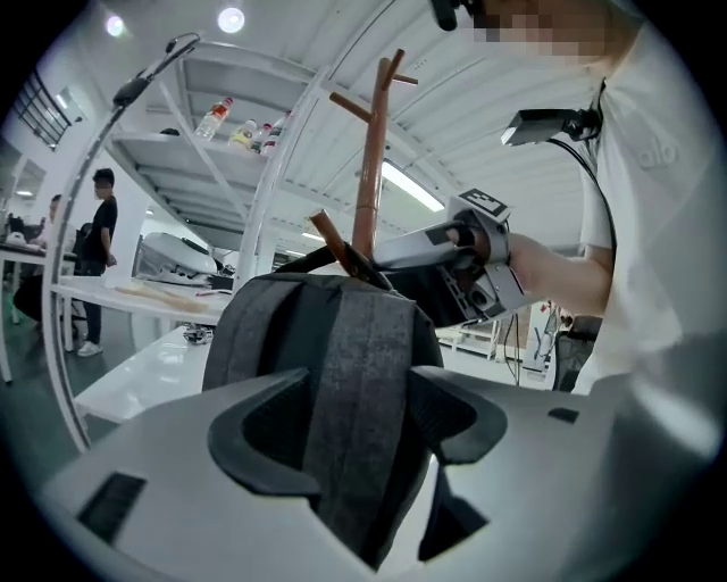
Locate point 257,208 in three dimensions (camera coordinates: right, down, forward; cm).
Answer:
(-25.0, -19.1, 34.2)

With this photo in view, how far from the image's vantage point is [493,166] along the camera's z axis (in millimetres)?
1540

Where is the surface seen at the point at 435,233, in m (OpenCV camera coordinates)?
(0.069, -0.054, 0.154)

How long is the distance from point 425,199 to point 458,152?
2.377ft

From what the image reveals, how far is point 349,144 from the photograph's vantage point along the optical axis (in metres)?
1.705

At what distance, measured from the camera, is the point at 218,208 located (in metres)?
0.693

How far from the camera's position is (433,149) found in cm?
158.3

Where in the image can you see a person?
(100, 256)

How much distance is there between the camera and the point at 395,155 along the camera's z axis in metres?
1.758

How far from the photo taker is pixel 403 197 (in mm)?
2614

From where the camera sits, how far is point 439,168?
1.785 m

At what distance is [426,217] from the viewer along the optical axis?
3116mm

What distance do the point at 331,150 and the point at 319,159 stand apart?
254 millimetres

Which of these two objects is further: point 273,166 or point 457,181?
point 457,181

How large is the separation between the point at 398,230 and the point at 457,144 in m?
2.437

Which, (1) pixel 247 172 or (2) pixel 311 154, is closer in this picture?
(1) pixel 247 172

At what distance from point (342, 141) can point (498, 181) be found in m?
2.095
